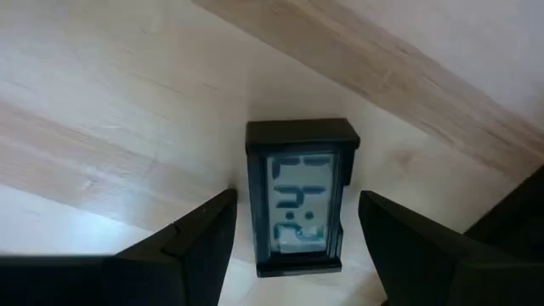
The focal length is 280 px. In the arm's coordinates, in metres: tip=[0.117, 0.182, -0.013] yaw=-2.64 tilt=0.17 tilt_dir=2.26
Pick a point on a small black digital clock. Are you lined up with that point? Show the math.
Small black digital clock: pixel (299, 200)
Going straight down, the gripper lands at: (298, 200)
Offset right in the image ≈ -0.001 m
Offset up in the image ≈ 0.006 m
Image right, in the arm's axes = (cos(yaw), sin(yaw)) = (cos(-2.64), sin(-2.64)) = (-0.877, -0.481)
Image up, in the arm's axes = (-sin(yaw), cos(yaw)) = (0.481, -0.877)
Move = offset right × image right + offset up × image up = -0.001 × (-0.877, -0.481) + 0.006 × (0.481, -0.877) = (0.004, -0.005) m
New position = tip + move = (0.117, 0.182) + (0.004, -0.005) = (0.121, 0.177) m
Length of the move = √(0.004² + (-0.005)²) = 0.006 m
Lined up (within 0.02 m)? 0.006 < 0.02, so yes
